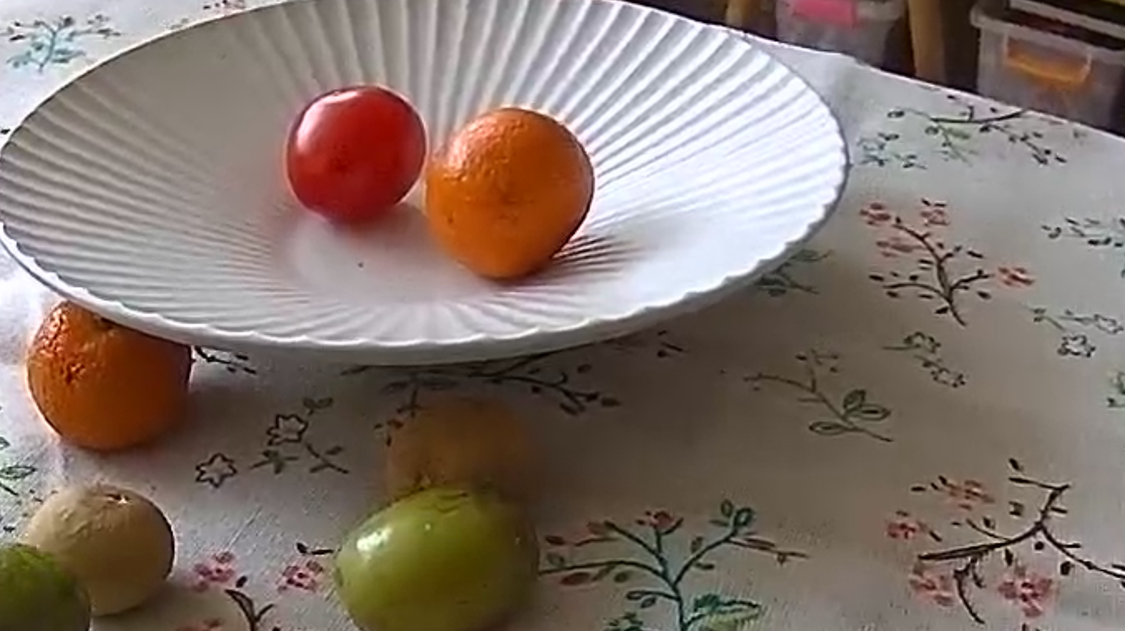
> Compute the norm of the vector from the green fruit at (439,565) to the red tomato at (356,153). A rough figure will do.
about 0.15 metres
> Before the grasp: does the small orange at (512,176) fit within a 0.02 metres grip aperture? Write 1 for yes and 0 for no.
0
